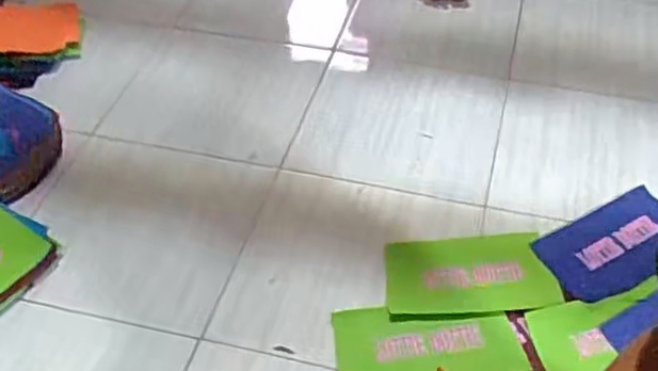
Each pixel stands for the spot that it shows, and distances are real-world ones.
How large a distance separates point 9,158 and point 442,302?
0.888 m

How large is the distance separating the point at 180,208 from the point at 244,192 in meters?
0.167

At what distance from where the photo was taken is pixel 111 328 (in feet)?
4.051

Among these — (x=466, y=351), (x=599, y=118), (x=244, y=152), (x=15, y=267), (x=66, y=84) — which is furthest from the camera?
(x=244, y=152)

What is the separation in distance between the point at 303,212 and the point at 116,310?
37.6 centimetres

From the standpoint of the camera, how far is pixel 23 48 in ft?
6.087

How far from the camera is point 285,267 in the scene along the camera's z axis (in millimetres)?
1358

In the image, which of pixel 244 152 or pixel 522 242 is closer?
pixel 522 242

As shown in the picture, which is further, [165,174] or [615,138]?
[615,138]

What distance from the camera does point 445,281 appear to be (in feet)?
4.165

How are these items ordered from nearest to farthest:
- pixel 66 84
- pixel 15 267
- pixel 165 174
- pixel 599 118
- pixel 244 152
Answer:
pixel 15 267, pixel 165 174, pixel 599 118, pixel 66 84, pixel 244 152

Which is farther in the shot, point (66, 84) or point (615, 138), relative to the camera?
point (66, 84)

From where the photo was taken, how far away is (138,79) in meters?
1.898

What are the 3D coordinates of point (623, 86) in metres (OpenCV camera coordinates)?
(0.691, -0.231, 1.698)

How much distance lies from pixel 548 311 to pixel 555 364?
9.9cm

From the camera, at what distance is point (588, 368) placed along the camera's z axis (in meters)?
1.154

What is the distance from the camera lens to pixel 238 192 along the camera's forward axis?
1.387 m

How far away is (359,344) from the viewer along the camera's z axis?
46.08 inches

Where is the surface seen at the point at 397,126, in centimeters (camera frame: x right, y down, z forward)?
(15.0, -12.9, 159.8)

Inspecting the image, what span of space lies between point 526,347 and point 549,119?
2.084 feet

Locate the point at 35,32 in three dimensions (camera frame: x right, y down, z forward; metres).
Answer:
(-0.719, -0.374, 1.847)

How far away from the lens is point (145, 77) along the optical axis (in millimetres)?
1897

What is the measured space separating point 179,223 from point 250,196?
0.569ft
